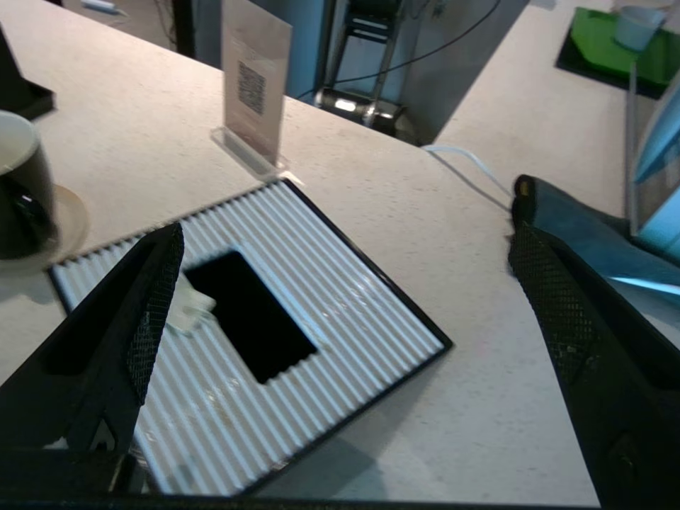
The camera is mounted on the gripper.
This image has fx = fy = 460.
<question>Work out whether point (394, 205) or the small white tag @ (186, 312) is the more distant one.</question>
<answer>point (394, 205)</answer>
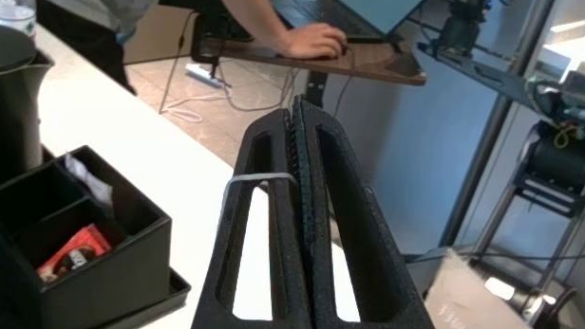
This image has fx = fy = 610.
<question>Work out whether point (68, 115) or point (9, 328) is the more distant one.</question>
<answer>point (68, 115)</answer>
